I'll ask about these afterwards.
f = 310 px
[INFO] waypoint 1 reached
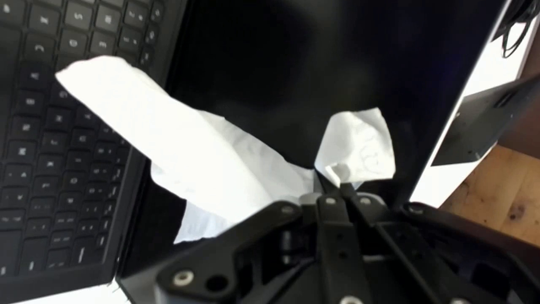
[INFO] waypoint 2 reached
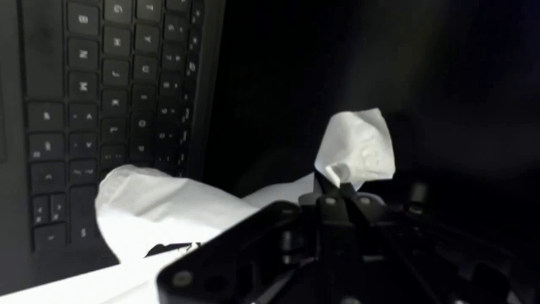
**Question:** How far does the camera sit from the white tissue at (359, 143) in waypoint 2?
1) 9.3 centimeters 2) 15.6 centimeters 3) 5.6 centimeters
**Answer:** 2

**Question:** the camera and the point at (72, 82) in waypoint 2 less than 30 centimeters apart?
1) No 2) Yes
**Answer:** 2

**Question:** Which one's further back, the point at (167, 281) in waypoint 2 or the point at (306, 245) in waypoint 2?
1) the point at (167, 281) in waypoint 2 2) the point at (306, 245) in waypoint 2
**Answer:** 2

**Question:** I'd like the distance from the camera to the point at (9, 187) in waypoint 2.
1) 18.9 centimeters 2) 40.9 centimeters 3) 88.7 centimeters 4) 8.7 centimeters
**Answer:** 1

